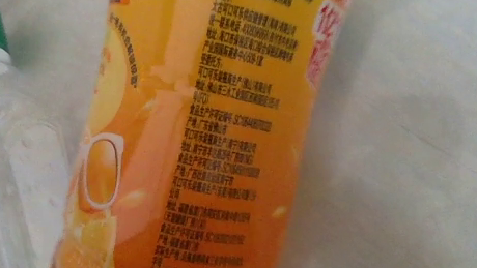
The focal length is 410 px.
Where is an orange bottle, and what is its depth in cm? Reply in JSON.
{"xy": [215, 150], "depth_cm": 8.4}
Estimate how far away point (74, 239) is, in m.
0.093
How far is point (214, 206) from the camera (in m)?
0.086
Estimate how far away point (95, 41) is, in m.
0.162
